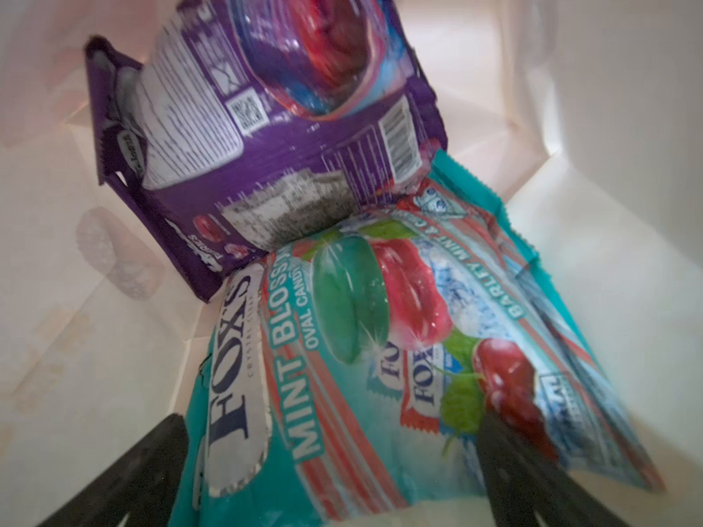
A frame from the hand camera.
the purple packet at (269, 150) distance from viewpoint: 0.112 m
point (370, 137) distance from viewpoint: 0.123 m
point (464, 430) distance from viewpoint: 0.098 m
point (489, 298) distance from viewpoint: 0.109 m
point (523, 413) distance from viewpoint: 0.093 m
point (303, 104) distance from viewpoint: 0.104 m
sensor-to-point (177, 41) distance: 0.091 m
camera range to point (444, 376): 0.102 m
